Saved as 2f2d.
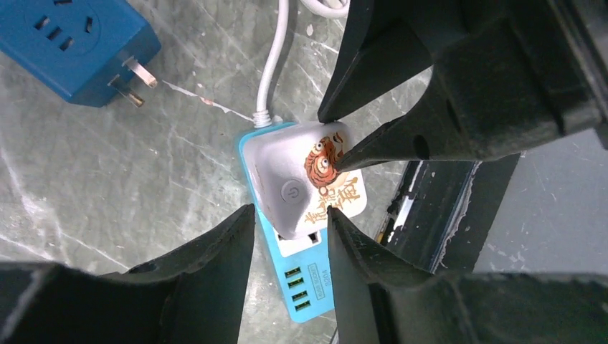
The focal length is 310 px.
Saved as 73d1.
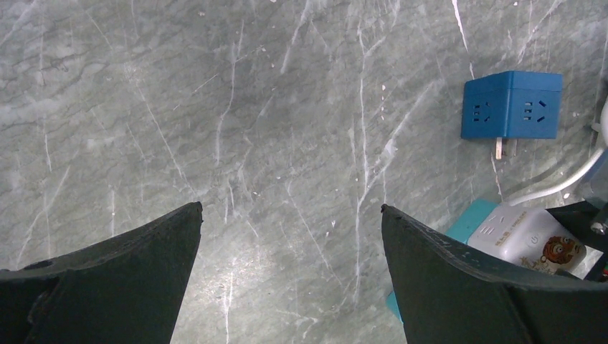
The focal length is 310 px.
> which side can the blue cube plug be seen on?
right
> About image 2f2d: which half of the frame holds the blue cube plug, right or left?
left
